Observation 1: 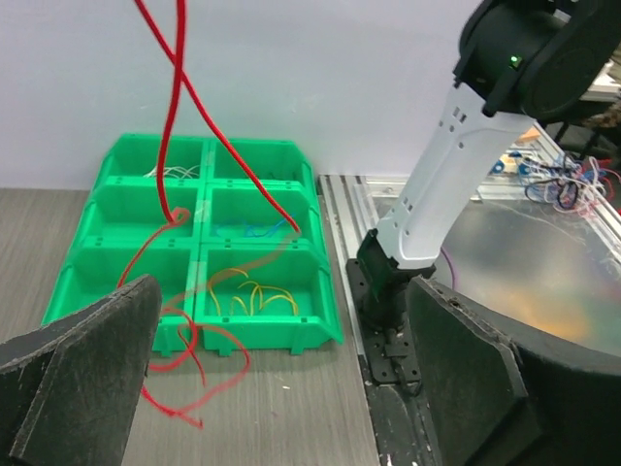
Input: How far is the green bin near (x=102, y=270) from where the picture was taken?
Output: ~21 inches
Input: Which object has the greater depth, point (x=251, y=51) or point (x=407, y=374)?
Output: Point (x=251, y=51)
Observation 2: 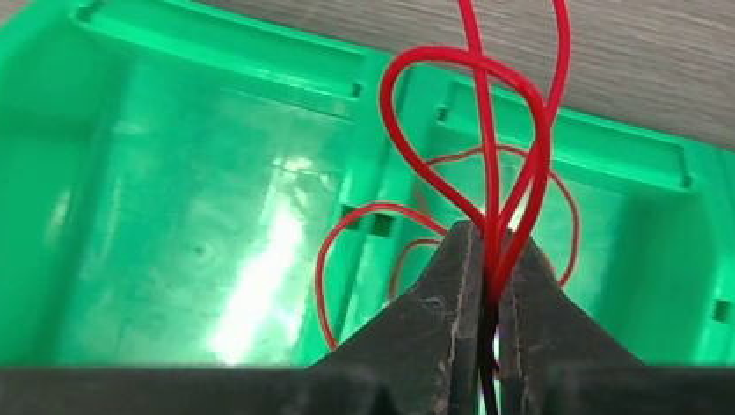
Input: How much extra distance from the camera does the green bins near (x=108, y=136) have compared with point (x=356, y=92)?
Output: ~2 inches
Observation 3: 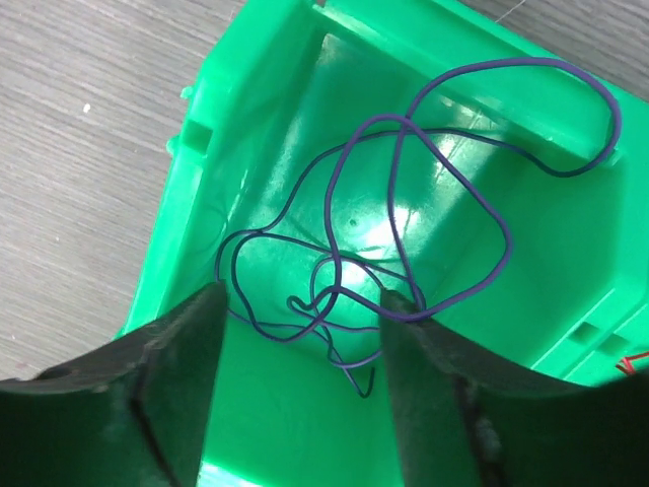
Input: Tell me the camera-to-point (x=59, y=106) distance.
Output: ~7 inches
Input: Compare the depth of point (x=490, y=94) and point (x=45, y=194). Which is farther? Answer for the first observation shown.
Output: Point (x=45, y=194)
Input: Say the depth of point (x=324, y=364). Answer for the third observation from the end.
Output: ~21 inches
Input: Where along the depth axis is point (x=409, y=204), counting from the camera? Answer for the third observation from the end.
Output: ~17 inches
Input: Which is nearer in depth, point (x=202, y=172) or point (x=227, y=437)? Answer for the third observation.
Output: Point (x=202, y=172)
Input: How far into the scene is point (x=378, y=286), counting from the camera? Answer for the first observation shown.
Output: ~20 inches
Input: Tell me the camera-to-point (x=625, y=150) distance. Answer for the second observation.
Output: ~11 inches
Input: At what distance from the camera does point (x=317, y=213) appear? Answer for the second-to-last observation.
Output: ~12 inches
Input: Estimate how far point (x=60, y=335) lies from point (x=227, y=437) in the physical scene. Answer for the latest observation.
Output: ~6 inches
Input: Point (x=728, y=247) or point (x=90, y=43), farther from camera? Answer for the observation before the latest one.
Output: Point (x=90, y=43)
